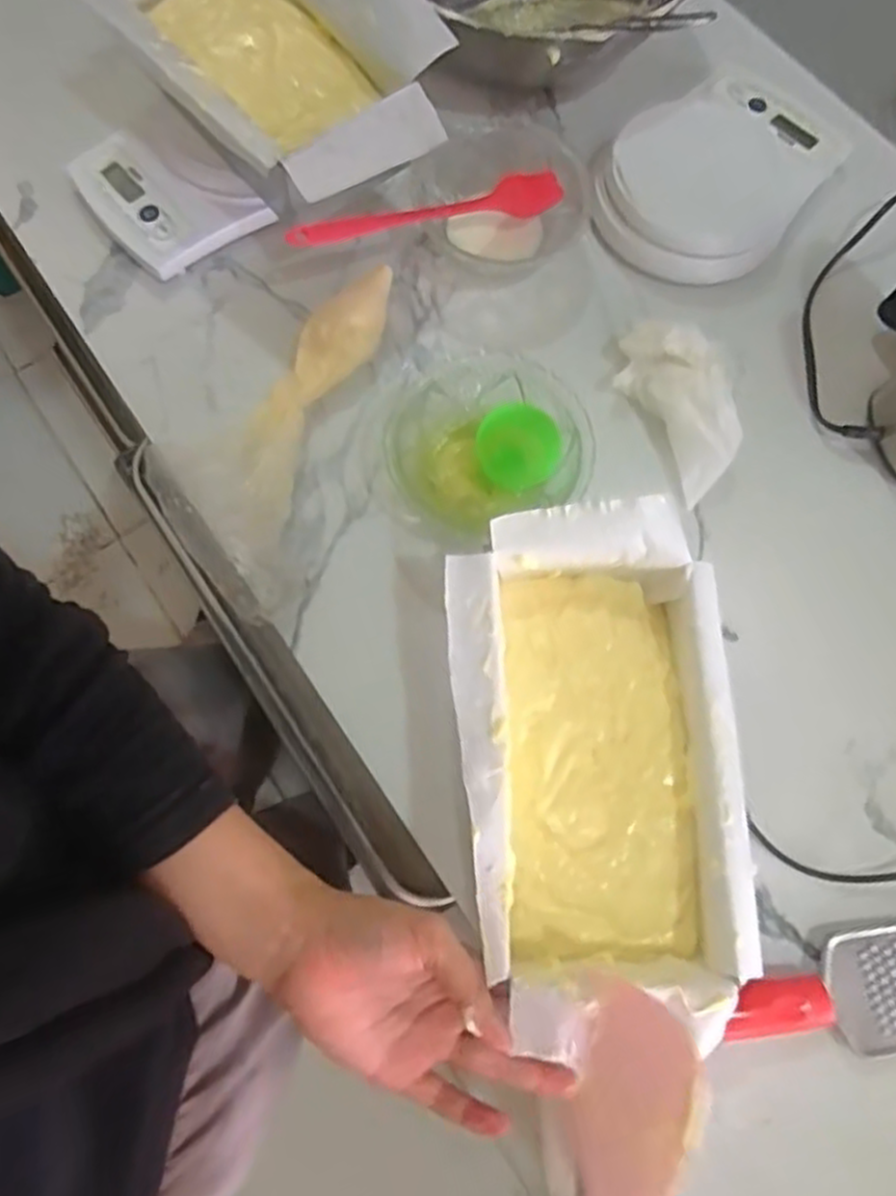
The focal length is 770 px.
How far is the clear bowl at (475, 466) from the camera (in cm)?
48.9
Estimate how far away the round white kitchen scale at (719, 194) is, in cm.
56.5
